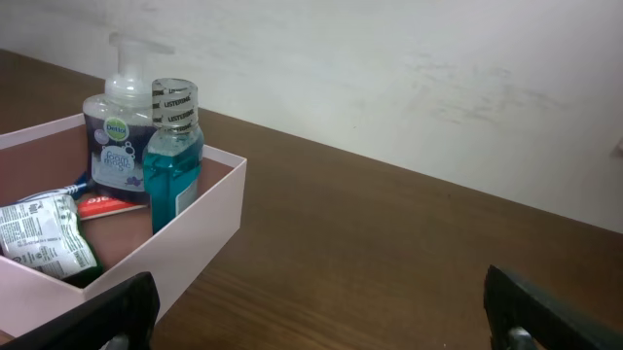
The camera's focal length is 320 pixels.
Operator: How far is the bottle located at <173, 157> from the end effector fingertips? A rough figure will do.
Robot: ~0.17 meters
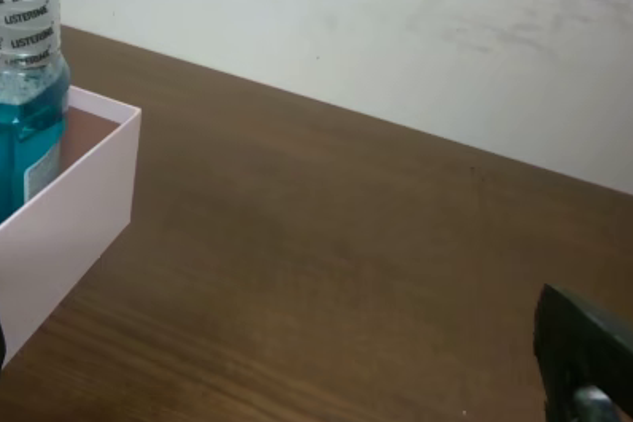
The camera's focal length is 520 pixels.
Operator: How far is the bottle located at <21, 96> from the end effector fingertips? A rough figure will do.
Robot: ~0.18 meters
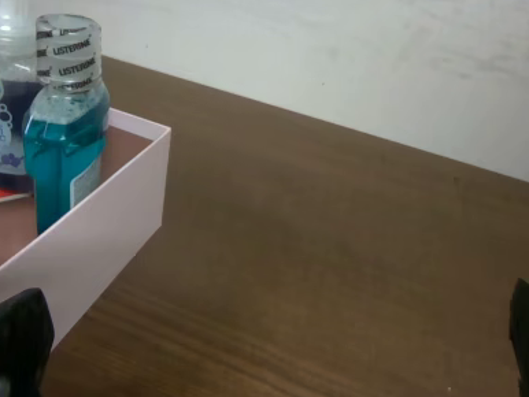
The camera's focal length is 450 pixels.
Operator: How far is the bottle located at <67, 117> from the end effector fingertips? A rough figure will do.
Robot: ~0.18 meters
